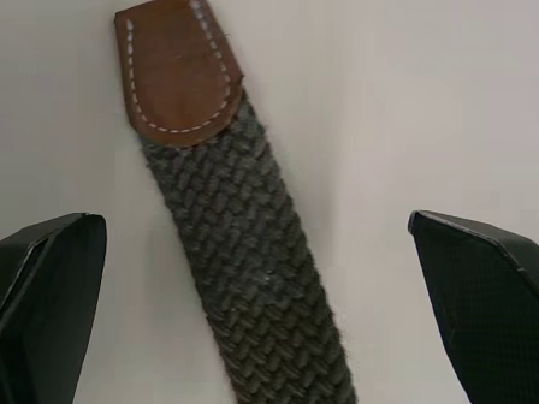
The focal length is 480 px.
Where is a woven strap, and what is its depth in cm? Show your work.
Position in the image: (256, 278)
Endpoints: (215, 331), (323, 292)
Size in pixels = √((323 - 215)² + (331 - 292)²) = 115 px
True size ≈ 2.9 cm
Distance from the camera = focal length · true size / size in pixels = 480 · 2.9 / 115 = 12.1 cm
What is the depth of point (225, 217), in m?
0.123
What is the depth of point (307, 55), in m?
0.130
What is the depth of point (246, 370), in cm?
11.7
